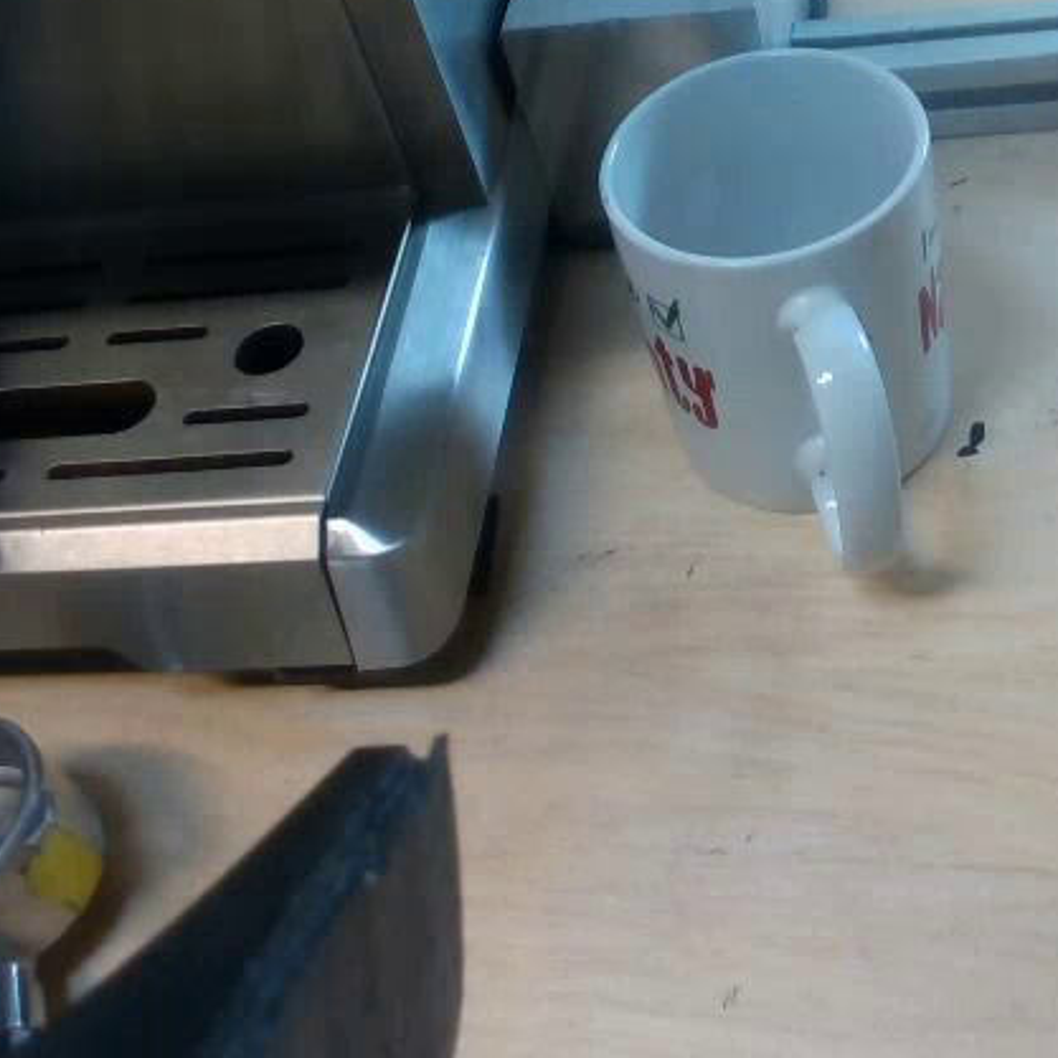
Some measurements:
### Roughly how long would you say the white mug located at column 775, row 285 is?
Options: 12.0 cm | 5.7 cm
12.0 cm

### The white mug located at column 775, row 285: how wide?
Options: 16.8 cm | 36.1 cm | 7.8 cm
7.8 cm

### I'd like the distance from the camera to the white mug located at column 775, row 285.
Options: 35.7 cm | 17.1 cm
35.7 cm

